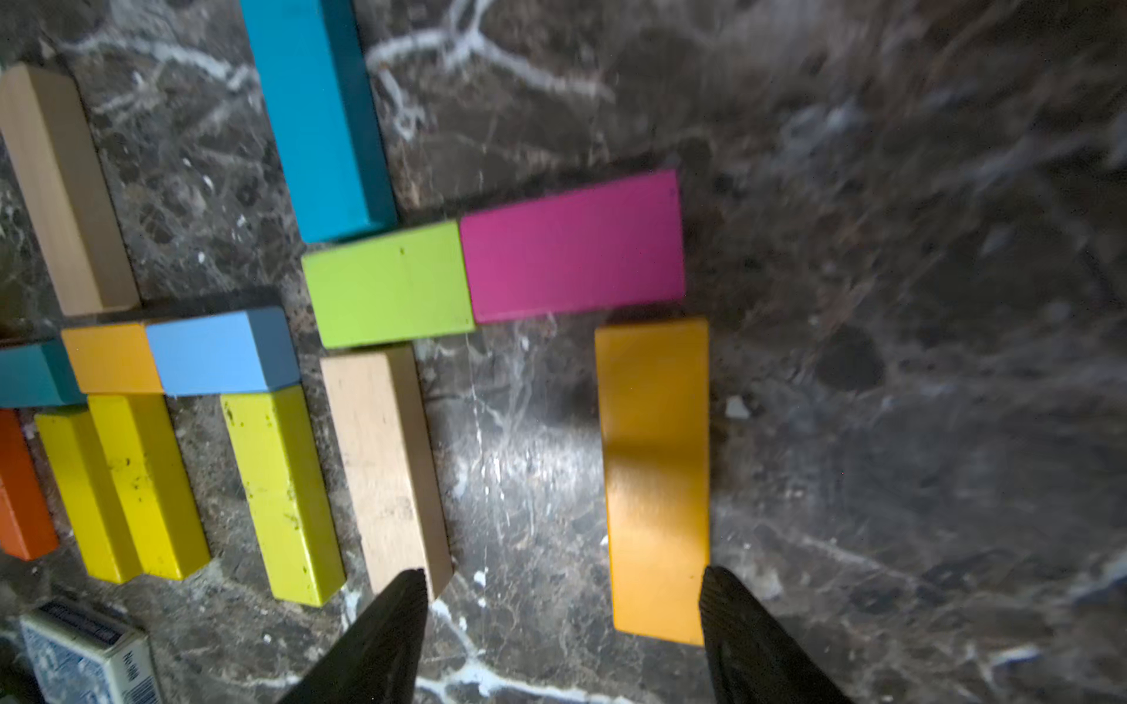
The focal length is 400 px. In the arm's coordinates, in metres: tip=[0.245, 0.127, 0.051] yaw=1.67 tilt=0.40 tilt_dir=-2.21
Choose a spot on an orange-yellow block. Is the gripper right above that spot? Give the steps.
Orange-yellow block: pixel (655, 476)
Spot straight below the gripper: (598, 496)
Gap right in the image ≈ 0.019 m
Gap up in the image ≈ 0.019 m
Image right, in the arm's axes = (cos(yaw), sin(yaw)) = (cos(1.67), sin(1.67)) = (-0.099, 0.995)
Image up, in the arm's axes = (-sin(yaw), cos(yaw)) = (-0.995, -0.099)
Move = gap right * image right + gap up * image up = 0.019 * (-0.099, 0.995) + 0.019 * (-0.995, -0.099) = (-0.021, 0.017) m
Goal = tip + move = (0.245, 0.127) + (-0.021, 0.017) = (0.224, 0.144) m
Length of the move = sqrt((-0.021)^2 + 0.017^2) = 0.027 m
Lined up (within 0.02 m)? 0.027 >= 0.02, so no
